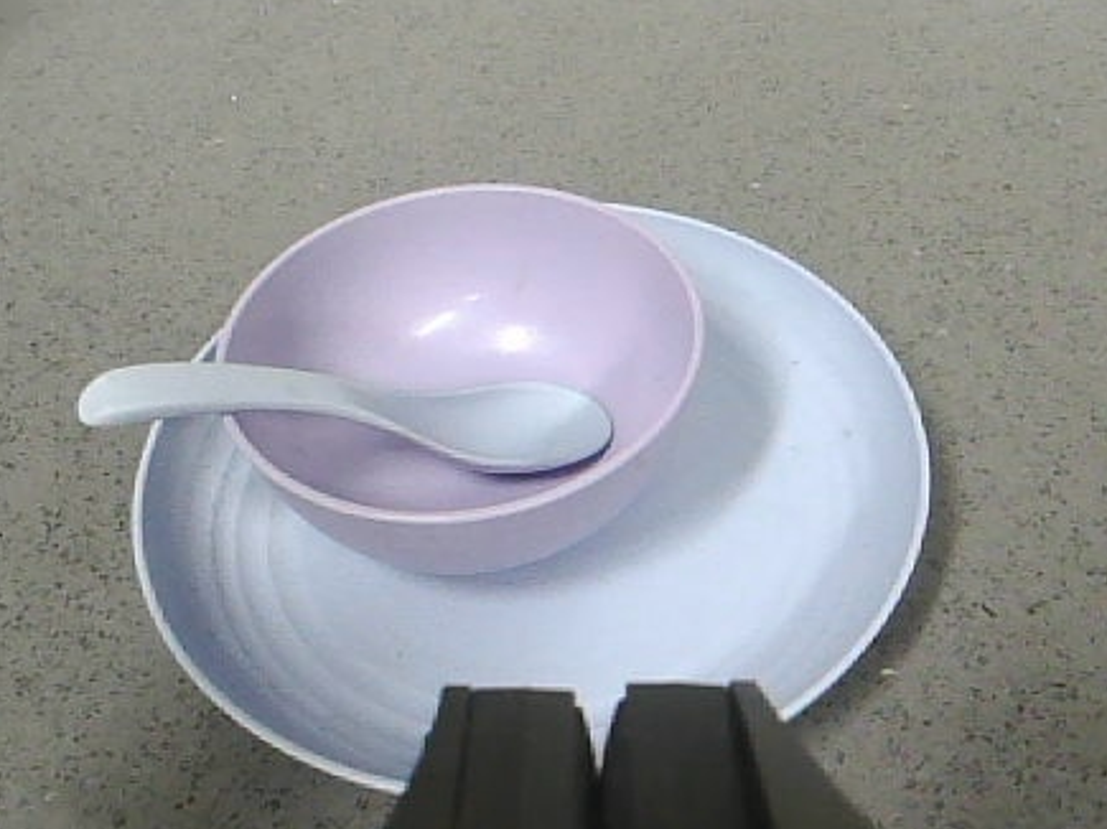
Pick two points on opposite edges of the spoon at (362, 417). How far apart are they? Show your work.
True size ≈ 14.8 cm
Edges: (80, 400), (611, 433)
Size in pixels = √((611 − 80)² + (433 − 400)²) = 532 px
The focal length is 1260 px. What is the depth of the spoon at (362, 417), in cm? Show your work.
Distance = focal length × true size / size in pixels = 1260 × 14.8 / 532 = 35.1 cm
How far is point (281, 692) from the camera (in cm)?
32.5
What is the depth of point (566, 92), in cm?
53.9
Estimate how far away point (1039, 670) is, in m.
0.336
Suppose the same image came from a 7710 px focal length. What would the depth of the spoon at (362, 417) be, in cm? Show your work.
Distance = focal length × true size / size in pixels = 7710 × 14.8 / 532 = 214.5 cm
